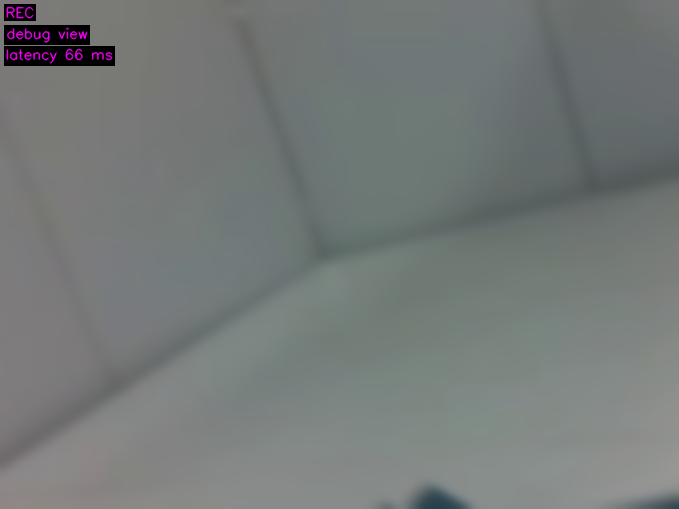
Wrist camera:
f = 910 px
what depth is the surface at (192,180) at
Around 43.1 in.
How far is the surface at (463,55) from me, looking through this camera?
About 41.5 in.
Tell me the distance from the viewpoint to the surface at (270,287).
Close to 46.2 in.
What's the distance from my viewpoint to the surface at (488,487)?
The surface at (488,487) sits about 17.0 in away.
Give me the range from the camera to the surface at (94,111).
The camera is 39.4 in from the surface at (94,111).
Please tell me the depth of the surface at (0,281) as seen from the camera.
Roughly 34.9 in.
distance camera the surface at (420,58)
I'd estimate 42.7 in.
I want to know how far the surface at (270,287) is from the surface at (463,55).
Best guess: 14.8 in.
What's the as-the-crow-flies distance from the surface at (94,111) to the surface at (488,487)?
They're about 28.0 in apart.
